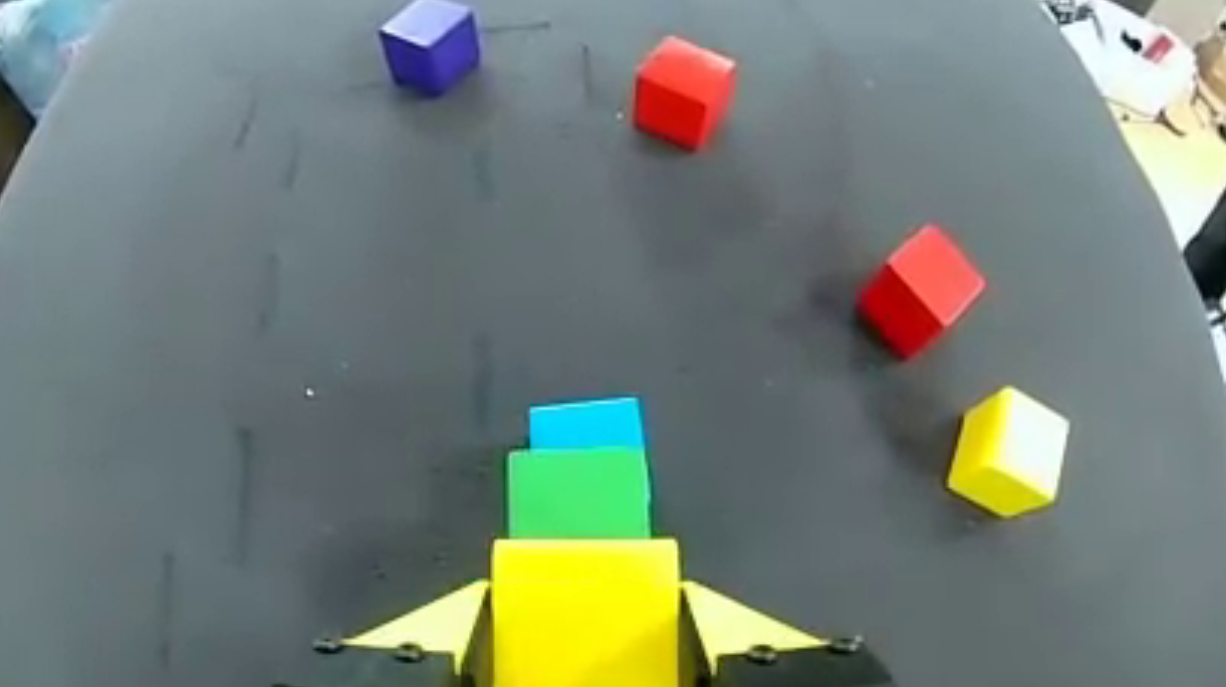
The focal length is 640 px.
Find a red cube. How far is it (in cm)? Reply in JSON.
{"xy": [685, 82], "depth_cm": 22.6}
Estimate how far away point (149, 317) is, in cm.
21.9
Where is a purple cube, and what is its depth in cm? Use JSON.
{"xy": [429, 43], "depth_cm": 23.4}
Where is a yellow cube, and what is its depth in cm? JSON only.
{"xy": [585, 607], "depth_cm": 10.2}
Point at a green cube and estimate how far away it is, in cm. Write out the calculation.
Location: (564, 489)
Endpoints: (507, 494), (649, 494)
Apparent span = 649 - 507 = 142 px
Actual span: about 3.1 cm
Depth = focal length * actual span / apparent span = 640 * 3.1 / 142 = 14.0 cm
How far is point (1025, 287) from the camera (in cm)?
22.9
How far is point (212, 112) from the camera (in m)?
0.265
